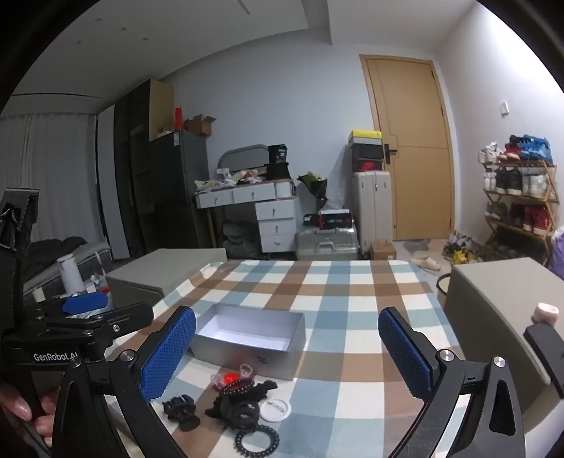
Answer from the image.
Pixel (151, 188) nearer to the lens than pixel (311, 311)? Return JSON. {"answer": false}
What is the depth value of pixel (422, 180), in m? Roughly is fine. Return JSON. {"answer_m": 1.9}
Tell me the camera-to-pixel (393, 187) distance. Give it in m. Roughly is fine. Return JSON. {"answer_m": 2.1}
